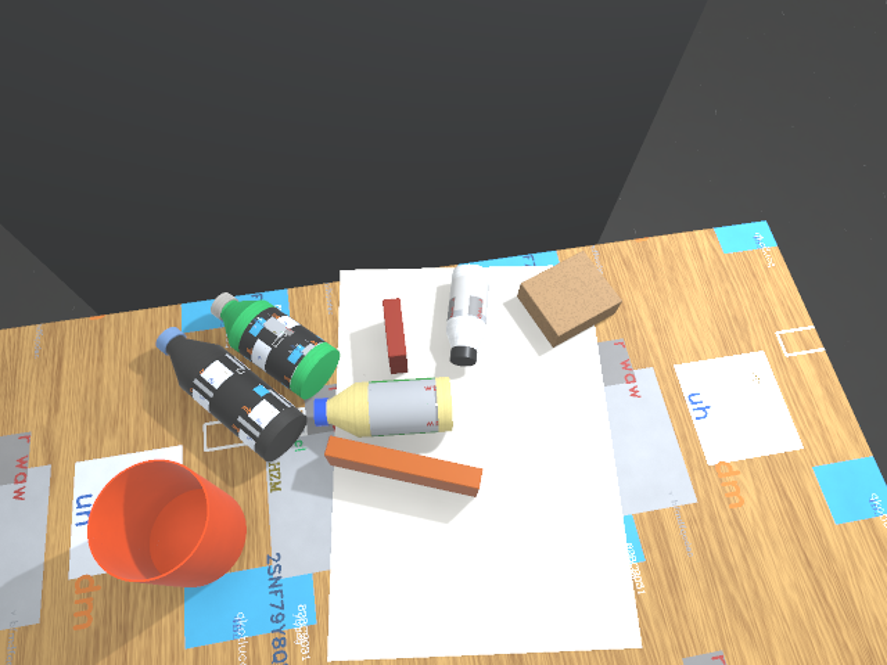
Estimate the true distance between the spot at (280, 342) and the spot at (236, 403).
Roughly 77 millimeters.
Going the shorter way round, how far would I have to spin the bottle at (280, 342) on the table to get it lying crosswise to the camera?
Roughly 35 degrees.
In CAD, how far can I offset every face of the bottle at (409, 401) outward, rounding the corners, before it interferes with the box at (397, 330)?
Roughly 19 millimeters.
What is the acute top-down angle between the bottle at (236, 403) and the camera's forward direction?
Roughly 55 degrees.
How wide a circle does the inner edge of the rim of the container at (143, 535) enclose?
Roughly 97 millimeters.
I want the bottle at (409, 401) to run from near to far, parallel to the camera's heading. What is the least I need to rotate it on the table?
Roughly 83 degrees.
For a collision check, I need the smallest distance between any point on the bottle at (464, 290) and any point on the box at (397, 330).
Roughly 48 millimeters.
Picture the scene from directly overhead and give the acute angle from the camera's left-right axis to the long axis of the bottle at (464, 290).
Roughly 84 degrees.
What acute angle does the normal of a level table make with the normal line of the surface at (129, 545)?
Roughly 89 degrees.
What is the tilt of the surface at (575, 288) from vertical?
Roughly 90 degrees.
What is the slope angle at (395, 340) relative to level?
Roughly 0 degrees.
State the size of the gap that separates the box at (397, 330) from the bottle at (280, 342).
Roughly 53 millimeters.
